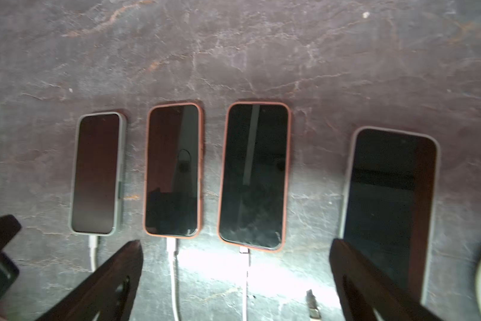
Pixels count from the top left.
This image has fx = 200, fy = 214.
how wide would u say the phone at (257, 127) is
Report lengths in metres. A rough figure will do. About 0.07 metres
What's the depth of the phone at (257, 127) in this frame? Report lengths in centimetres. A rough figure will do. About 23 centimetres
